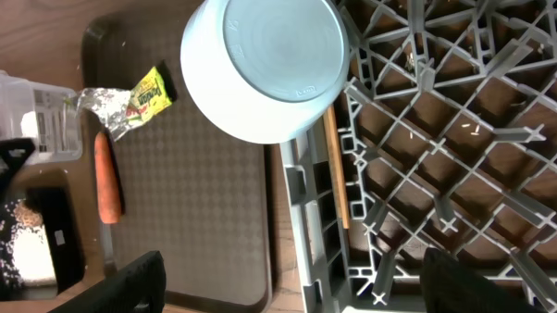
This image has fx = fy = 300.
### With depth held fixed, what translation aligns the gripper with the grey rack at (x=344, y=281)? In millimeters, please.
51 millimetres to the right / 163 millimetres down

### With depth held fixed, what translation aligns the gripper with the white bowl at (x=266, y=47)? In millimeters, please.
17 millimetres to the left / 61 millimetres up

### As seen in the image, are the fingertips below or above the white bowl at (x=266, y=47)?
below

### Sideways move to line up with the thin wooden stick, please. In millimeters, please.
42 millimetres to the right

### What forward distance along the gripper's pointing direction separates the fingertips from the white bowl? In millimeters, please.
roughly 121 millimetres

